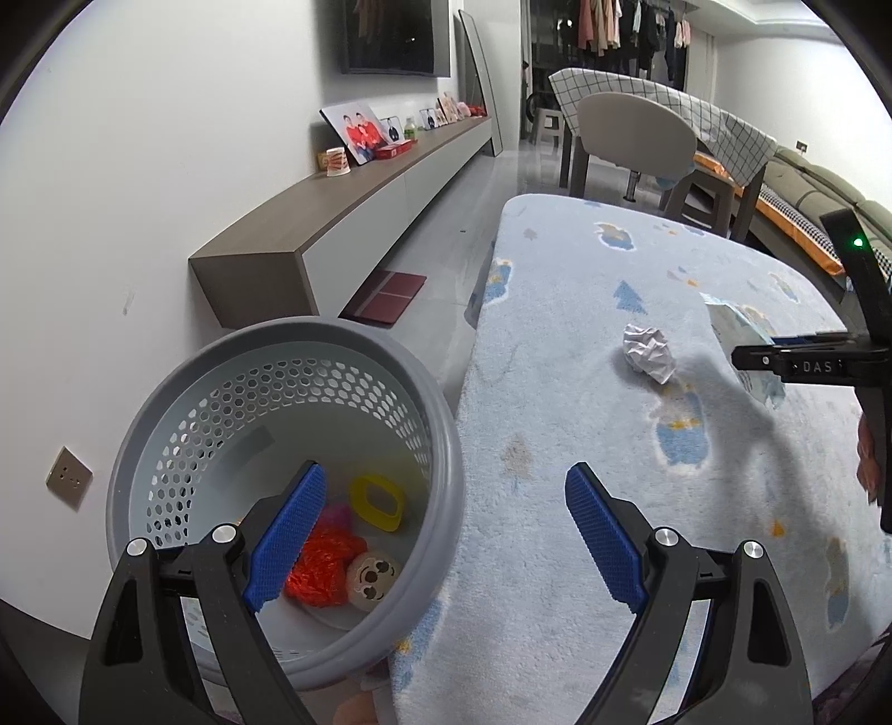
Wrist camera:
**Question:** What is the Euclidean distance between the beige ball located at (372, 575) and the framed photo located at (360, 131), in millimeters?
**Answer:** Around 1213 mm.

